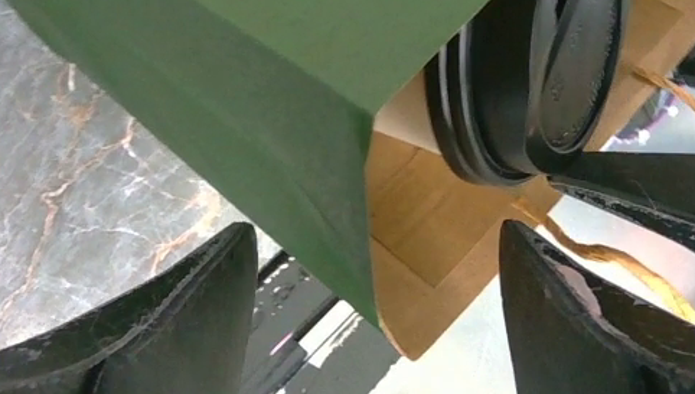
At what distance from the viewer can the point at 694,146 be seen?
57.9 centimetres

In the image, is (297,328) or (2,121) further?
(297,328)

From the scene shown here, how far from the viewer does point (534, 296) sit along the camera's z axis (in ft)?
0.373

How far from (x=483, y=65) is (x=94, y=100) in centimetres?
25.9

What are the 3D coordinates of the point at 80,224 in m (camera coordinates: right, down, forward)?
(-0.141, 0.014, 0.340)

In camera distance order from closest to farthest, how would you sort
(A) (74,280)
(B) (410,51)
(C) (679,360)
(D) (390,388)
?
(C) (679,360)
(B) (410,51)
(A) (74,280)
(D) (390,388)

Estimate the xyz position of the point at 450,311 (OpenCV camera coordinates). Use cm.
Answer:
(3.2, 3.5, 19.2)

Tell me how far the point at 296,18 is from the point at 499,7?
5.1 centimetres

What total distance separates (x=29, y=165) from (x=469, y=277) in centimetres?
24.1

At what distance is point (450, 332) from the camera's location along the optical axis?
463mm

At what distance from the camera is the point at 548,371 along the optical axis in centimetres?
10.5

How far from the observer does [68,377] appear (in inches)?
2.64

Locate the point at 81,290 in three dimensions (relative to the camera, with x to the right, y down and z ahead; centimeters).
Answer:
(-14.2, 5.0, 34.4)

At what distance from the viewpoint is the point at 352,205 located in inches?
4.84

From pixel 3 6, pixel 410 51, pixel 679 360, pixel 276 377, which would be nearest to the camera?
pixel 679 360

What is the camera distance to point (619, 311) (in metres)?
0.090

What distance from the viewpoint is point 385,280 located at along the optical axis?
19.8cm

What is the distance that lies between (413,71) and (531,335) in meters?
0.056

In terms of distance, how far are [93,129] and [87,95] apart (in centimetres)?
1.8

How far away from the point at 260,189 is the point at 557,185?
8.0 cm

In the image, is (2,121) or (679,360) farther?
(2,121)

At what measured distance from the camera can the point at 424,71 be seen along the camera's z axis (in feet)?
0.452

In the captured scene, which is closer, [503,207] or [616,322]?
[616,322]
